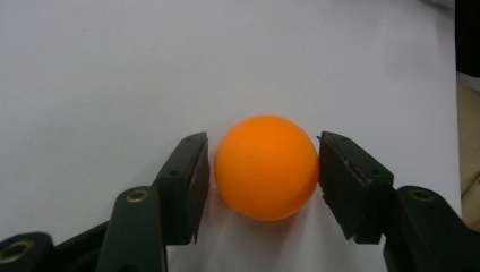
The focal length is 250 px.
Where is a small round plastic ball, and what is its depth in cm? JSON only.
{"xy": [264, 168], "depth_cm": 7.5}
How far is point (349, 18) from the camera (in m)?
0.212
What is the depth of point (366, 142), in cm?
14.0
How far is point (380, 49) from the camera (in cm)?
19.3
